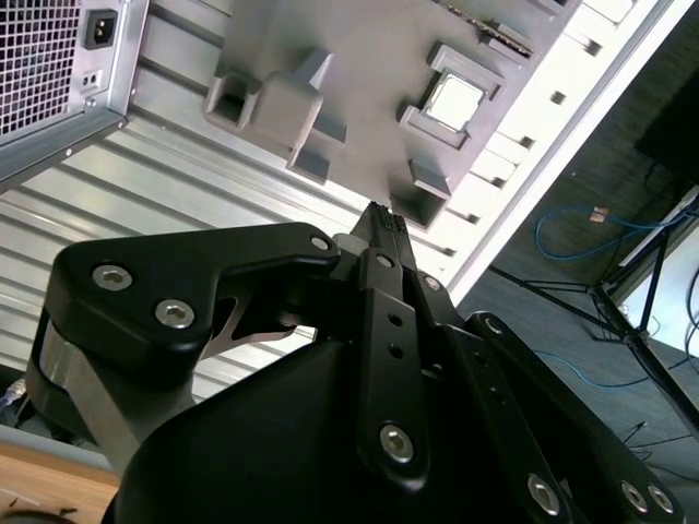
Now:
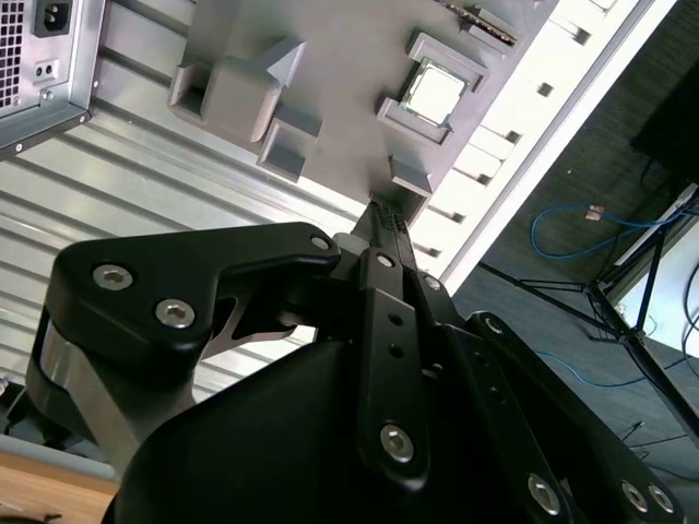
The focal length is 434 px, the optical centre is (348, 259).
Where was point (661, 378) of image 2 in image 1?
[665, 378]
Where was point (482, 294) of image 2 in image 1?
[486, 294]
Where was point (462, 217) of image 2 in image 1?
[477, 219]
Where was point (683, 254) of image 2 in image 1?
[685, 256]
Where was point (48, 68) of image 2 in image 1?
[93, 77]
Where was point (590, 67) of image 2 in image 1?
[601, 76]
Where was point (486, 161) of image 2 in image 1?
[501, 165]
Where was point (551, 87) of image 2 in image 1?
[563, 96]
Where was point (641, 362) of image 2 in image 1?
[645, 362]
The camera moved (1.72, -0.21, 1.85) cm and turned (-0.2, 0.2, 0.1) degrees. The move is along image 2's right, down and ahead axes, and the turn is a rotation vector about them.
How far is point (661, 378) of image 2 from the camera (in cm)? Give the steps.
Same point in image 1: (665, 378)
Lens distortion: small
Corrected for the turn = (665, 378) rotated by (0.2, -0.2, -0.1) degrees = (663, 376)
Parallax in x = 663 - 661 = 2 px, too small to triangulate
Depth ≈ 99.4 cm
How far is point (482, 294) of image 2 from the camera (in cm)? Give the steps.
Same point in image 1: (486, 294)
Lens distortion: small
Corrected for the turn = (486, 294) rotated by (0.2, -0.2, -0.1) degrees = (484, 292)
Parallax in x = 484 - 482 = 2 px, too small to triangulate
Depth ≈ 147.9 cm
